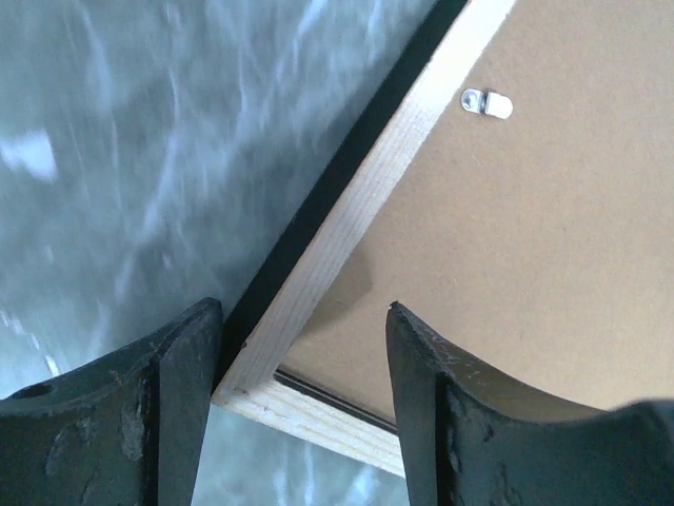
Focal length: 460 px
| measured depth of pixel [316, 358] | 6.5 in |
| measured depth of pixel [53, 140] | 4.6 in |
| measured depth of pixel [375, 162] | 5.9 in |
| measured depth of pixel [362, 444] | 6.9 in |
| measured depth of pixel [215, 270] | 5.8 in |
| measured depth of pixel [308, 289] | 5.8 in |
